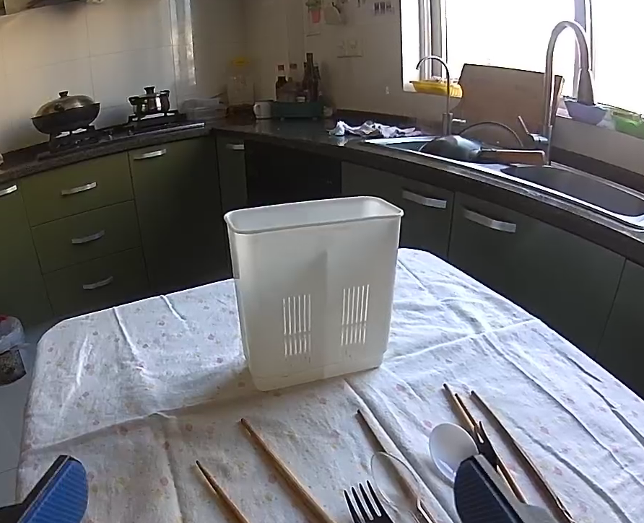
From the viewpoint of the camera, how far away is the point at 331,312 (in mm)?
386

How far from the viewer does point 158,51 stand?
2128 mm

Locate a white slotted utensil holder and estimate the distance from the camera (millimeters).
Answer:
[316, 291], 371 millimeters

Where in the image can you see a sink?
[584,194]

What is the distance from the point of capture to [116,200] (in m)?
1.739

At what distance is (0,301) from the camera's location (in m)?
1.538

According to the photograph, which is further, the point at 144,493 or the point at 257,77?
the point at 257,77

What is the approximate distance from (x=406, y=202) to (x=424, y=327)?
620 mm

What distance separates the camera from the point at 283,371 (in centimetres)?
39.5

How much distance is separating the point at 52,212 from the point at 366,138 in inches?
49.52

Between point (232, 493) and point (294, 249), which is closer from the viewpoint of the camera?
point (232, 493)

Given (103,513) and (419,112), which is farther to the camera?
(419,112)

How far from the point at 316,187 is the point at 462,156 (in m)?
0.469

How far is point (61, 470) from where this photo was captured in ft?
0.284

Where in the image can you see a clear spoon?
(393,471)

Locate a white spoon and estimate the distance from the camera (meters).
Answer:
(451,442), 0.323 meters

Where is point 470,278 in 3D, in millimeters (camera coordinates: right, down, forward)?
(219, 20, 632)

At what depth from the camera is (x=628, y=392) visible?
15.46 inches

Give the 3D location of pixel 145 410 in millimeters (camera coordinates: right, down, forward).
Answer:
(-161, 134, 366)

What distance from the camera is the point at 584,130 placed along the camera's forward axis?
1.137 meters

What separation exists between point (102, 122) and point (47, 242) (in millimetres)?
800
